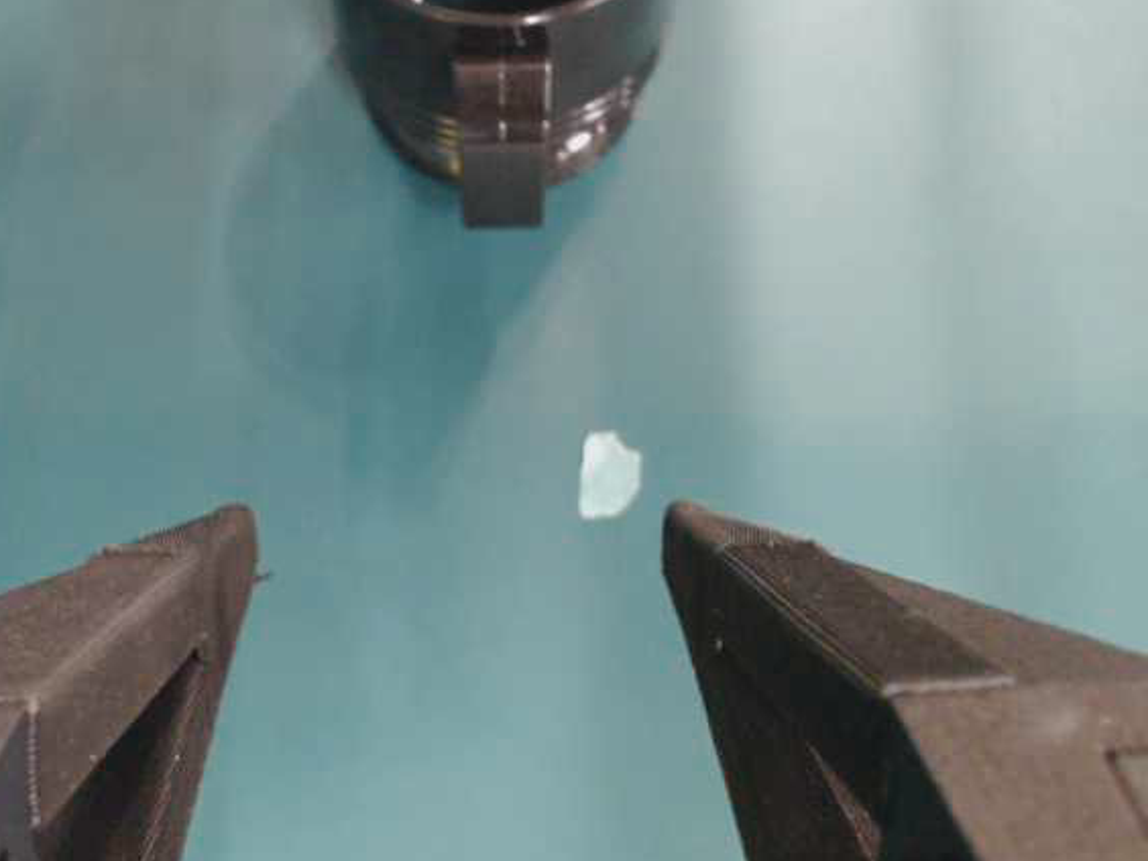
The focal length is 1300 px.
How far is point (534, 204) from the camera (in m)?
0.242
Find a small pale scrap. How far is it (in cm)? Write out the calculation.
Pixel: (611, 467)
Edges: (608, 517), (614, 432)
Size in pixels = sqrt((614 - 608)^2 + (517 - 432)^2) = 85 px
Physical size: about 1.8 cm
Distance from the camera = focal length * physical size / size in pixels = 1300 * 1.8 / 85 = 27.5 cm
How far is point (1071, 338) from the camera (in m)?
0.275
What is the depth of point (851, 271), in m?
0.281
